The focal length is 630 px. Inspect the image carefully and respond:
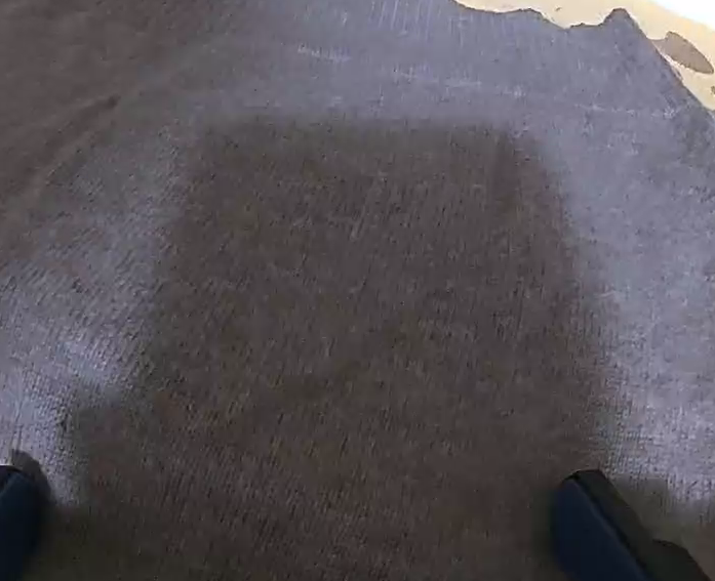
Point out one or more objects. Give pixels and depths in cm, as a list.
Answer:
- grey sweater [286,239]: 14.3 cm

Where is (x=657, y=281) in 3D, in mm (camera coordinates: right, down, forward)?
(80, -2, 154)

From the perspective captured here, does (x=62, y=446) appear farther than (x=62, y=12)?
No

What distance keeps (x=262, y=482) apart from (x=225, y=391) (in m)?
0.02

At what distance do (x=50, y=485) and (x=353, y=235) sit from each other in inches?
3.37

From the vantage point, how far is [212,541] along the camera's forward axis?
0.10m

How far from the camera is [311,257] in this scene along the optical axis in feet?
0.46

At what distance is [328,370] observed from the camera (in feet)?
0.41

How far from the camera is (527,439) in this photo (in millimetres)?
119

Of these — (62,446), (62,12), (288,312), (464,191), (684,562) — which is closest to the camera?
(684,562)

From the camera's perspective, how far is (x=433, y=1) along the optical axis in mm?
242

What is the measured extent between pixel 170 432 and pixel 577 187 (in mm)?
131

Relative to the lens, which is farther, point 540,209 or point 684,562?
point 540,209

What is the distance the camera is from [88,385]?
11.4 cm

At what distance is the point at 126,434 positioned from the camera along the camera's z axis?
0.11 meters

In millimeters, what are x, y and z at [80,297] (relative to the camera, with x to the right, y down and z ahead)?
(-58, 2, 124)

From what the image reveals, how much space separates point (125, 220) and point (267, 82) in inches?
2.94

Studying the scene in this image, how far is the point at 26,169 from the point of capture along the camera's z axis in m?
0.14
